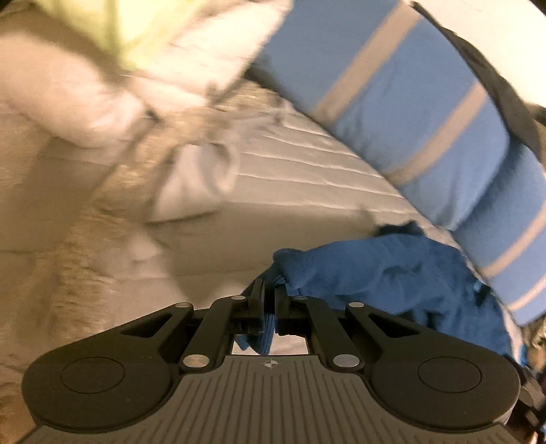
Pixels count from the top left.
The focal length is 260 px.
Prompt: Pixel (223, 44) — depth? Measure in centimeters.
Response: About 26.9 cm

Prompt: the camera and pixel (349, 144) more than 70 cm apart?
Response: No

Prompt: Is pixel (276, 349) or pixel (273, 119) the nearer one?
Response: Pixel (276, 349)

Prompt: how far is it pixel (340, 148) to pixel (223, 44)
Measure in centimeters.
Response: About 29.9 cm

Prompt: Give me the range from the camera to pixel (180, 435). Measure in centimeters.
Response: About 3.5 cm

